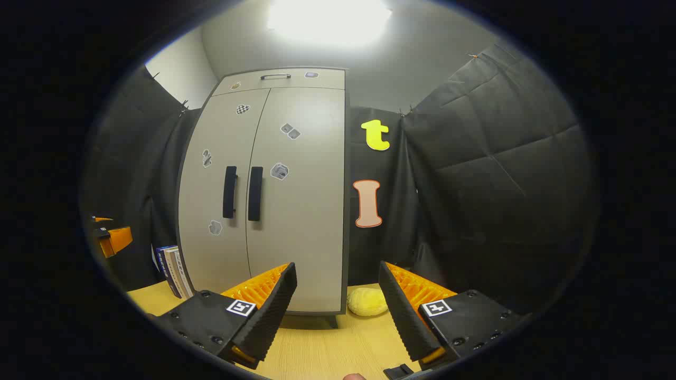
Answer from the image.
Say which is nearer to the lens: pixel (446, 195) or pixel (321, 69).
pixel (321, 69)
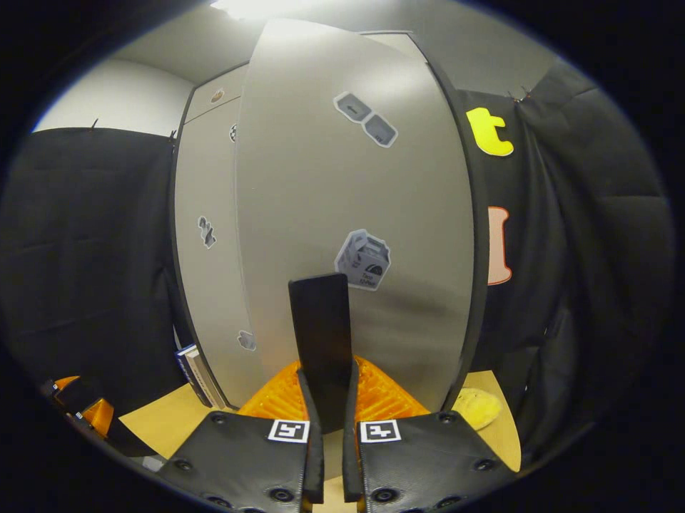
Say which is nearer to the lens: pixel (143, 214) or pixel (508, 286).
pixel (508, 286)
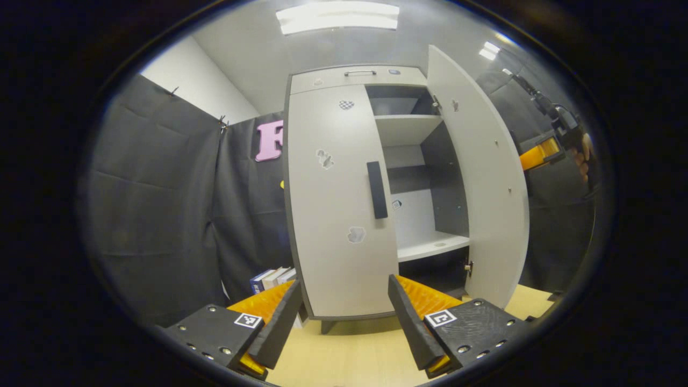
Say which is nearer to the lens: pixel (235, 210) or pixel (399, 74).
pixel (399, 74)
